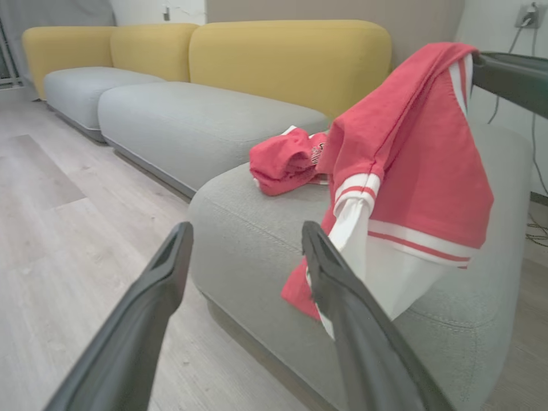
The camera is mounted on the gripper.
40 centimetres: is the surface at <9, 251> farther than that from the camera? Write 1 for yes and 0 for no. 1
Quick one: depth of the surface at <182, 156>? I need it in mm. Depth: 1018 millimetres.
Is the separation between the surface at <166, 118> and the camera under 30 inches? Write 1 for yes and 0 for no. 0
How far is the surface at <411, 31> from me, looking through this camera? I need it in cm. Around 119.7 centimetres.
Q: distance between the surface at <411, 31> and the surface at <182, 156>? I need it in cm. My estimate is 110.8 centimetres.
